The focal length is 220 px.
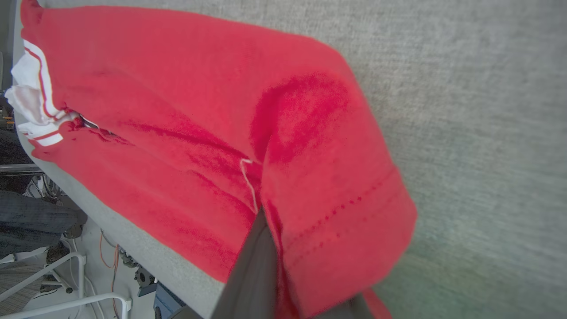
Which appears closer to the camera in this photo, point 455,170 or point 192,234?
point 455,170

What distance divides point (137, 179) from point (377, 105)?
170 mm

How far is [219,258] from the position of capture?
0.129 metres

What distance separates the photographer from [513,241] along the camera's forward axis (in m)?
0.068

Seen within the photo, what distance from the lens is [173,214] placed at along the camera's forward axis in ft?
0.489

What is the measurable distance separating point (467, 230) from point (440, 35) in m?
0.067

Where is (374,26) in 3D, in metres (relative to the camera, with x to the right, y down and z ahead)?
(0.033, -0.047, 0.077)

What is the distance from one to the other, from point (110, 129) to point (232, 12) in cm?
13.2

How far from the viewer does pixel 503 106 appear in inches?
2.53

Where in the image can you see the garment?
(176, 88)

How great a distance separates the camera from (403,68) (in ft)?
0.245

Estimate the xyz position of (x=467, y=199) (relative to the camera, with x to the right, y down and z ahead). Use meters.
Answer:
(0.064, 0.014, 0.072)

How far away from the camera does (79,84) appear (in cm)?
17.7

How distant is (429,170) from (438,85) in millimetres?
29

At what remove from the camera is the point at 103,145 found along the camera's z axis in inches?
6.95

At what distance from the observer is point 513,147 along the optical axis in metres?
0.065
